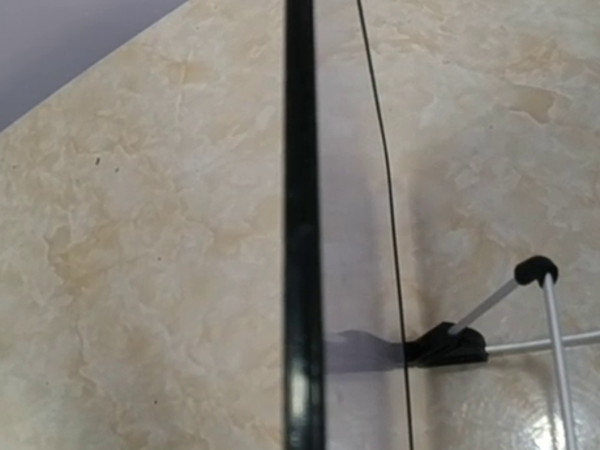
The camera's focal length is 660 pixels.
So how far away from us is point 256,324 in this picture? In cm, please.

45.8 cm, roughly.

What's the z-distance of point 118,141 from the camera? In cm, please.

59.1 cm.

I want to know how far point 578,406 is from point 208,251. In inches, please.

approx 11.1 in

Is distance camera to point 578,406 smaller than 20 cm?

nope

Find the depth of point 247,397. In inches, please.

Somewhere near 17.1 in.

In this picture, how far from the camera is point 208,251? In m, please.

Estimated at 0.500 m.

